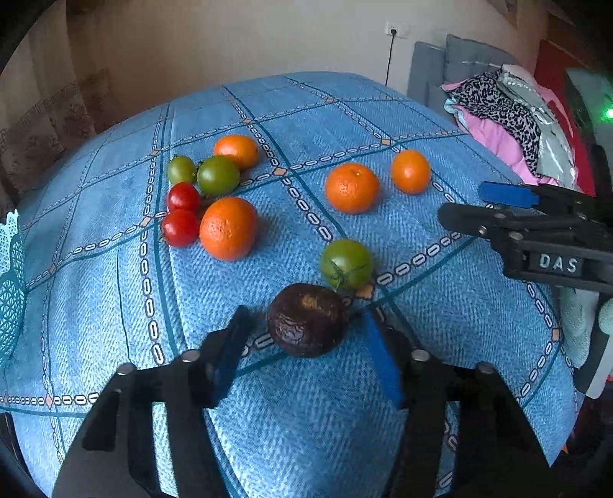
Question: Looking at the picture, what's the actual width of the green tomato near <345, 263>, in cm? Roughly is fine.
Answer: around 3 centimeters

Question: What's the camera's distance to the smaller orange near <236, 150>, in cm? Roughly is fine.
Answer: around 18 centimeters

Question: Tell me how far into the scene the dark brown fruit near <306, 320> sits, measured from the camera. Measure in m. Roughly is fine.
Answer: around 0.10 meters

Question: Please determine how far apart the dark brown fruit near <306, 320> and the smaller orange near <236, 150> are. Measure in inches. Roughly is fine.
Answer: around 6 inches

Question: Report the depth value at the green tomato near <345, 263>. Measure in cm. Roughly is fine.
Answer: around 12 centimeters

